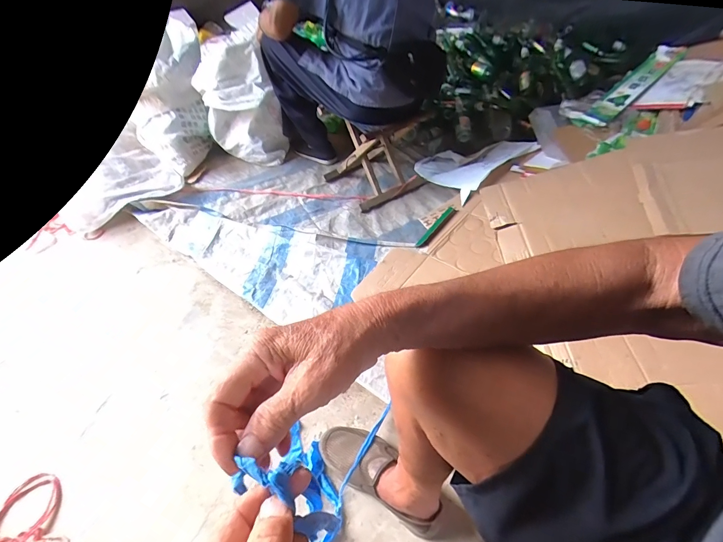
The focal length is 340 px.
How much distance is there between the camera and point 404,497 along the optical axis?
22.61 inches

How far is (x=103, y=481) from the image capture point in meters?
0.744

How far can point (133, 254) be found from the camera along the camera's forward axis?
1.271m

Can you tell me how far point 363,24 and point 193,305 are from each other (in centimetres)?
104.7

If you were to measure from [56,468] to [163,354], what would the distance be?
30.9 cm

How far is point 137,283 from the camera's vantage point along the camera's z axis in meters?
1.164

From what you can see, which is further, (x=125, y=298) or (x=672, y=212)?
(x=125, y=298)

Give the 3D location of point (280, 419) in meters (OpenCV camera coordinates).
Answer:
(-0.053, 0.098, 0.225)

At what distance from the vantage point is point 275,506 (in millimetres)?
207

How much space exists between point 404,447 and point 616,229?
0.910m

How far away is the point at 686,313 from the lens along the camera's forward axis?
0.869ft

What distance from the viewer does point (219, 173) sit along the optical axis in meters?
1.659

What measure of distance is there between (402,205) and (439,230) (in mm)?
258

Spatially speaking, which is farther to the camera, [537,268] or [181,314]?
[181,314]

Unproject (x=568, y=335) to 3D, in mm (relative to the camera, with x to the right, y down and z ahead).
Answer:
(182, 57, 299)

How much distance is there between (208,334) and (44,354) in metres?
0.476

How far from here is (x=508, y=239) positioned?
38.91 inches

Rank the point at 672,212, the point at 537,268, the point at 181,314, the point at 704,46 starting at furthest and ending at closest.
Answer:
the point at 704,46 > the point at 181,314 > the point at 672,212 > the point at 537,268

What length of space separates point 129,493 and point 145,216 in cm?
100.4

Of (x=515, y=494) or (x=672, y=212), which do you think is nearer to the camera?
(x=515, y=494)

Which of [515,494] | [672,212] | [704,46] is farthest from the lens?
[704,46]

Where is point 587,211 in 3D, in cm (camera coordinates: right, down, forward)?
(65.5, -17.3, 98.8)

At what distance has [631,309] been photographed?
0.911 feet
